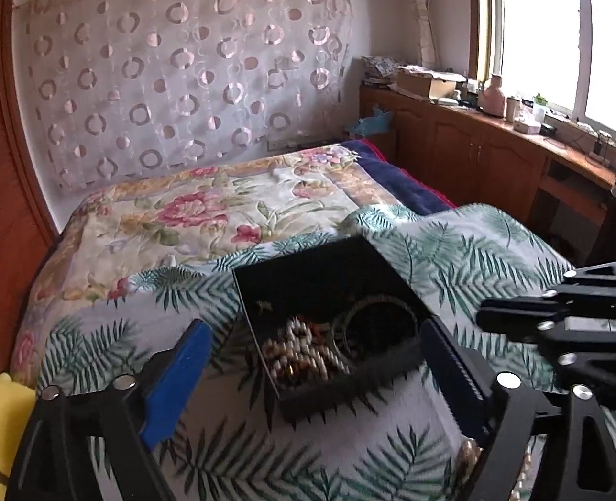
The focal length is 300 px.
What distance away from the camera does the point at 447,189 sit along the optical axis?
1537 millimetres

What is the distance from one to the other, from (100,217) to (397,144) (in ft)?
5.778

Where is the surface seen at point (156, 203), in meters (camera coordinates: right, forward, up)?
(-0.616, 1.072, 0.186)

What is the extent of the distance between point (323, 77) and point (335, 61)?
155 mm

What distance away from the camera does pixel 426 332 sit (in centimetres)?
10.7

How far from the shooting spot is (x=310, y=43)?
1.654 metres

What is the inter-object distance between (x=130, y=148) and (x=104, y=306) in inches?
70.71

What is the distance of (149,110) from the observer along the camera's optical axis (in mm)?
1541

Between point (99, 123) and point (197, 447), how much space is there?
6.664 ft

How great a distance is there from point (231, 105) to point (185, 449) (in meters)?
1.982

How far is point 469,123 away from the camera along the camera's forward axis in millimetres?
1239

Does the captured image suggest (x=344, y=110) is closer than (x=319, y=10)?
No

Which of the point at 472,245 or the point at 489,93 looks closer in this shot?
the point at 472,245

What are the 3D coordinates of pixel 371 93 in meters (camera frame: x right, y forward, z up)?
(0.458, 1.882, 1.140)

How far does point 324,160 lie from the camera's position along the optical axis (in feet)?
4.313

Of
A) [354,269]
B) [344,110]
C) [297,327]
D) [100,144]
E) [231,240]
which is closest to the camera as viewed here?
[297,327]

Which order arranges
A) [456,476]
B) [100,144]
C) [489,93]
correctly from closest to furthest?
[456,476]
[489,93]
[100,144]

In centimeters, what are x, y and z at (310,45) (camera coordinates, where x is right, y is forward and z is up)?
(0.8, 166.4, 139.9)

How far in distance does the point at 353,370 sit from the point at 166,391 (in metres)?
0.124

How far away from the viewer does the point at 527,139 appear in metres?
0.961

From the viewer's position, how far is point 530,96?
3.805ft

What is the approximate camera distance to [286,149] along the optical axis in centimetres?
207.8

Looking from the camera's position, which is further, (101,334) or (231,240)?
(231,240)
